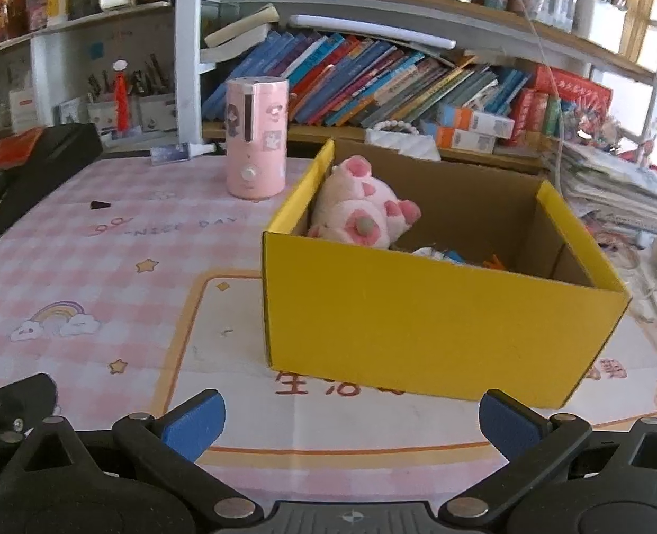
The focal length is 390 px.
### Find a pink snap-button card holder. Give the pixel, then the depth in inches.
I don't see any pink snap-button card holder in this image.

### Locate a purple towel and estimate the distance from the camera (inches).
This photo doesn't show any purple towel.

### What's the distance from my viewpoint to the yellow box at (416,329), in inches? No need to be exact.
roughly 10 in

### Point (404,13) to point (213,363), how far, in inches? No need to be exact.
roughly 29 in

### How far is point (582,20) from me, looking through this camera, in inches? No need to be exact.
roughly 21 in

